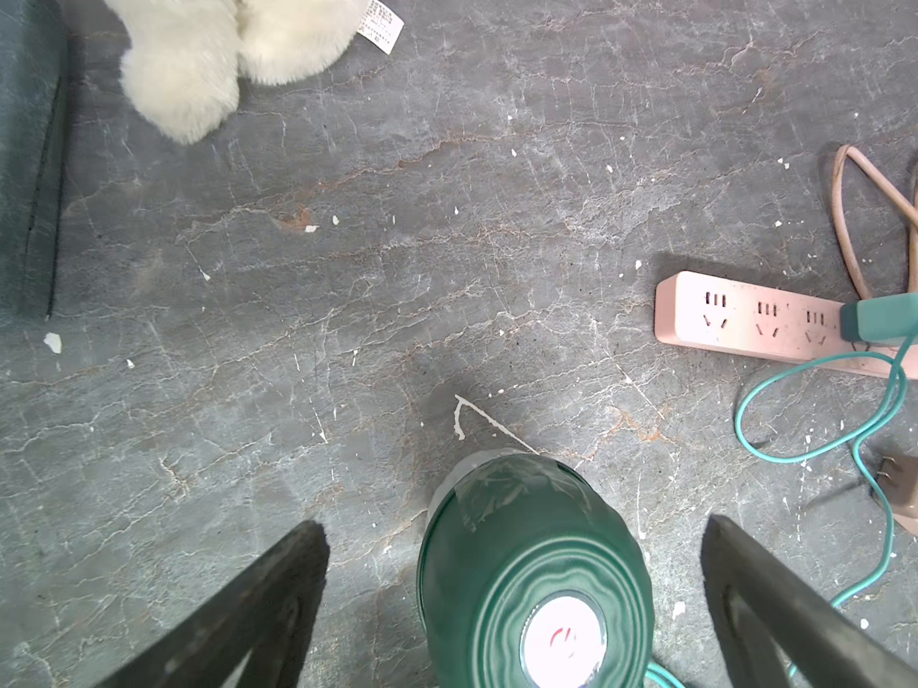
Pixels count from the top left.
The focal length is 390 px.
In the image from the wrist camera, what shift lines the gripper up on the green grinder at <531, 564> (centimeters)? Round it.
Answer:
right: 1cm, down: 3cm
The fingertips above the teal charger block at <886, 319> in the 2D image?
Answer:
no
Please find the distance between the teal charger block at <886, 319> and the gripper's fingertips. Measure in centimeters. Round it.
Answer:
approx. 30cm
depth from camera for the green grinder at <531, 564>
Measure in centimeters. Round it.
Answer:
approx. 12cm
